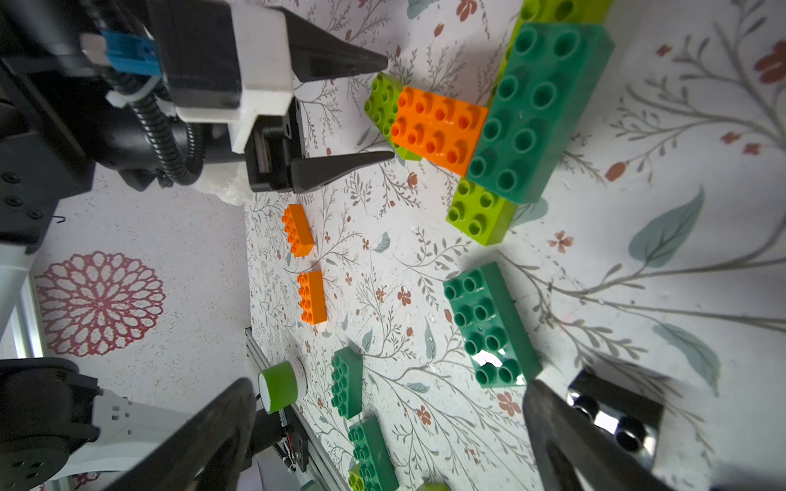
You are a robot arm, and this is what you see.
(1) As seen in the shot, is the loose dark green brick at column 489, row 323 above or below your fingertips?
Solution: The loose dark green brick at column 489, row 323 appears above the fingertips in the shot.
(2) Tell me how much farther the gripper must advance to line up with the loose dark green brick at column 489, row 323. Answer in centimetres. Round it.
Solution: 6 centimetres.
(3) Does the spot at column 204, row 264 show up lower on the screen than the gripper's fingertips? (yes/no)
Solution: No.
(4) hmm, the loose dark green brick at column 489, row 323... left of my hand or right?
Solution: Easy: right.
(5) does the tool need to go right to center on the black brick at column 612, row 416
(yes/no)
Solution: yes
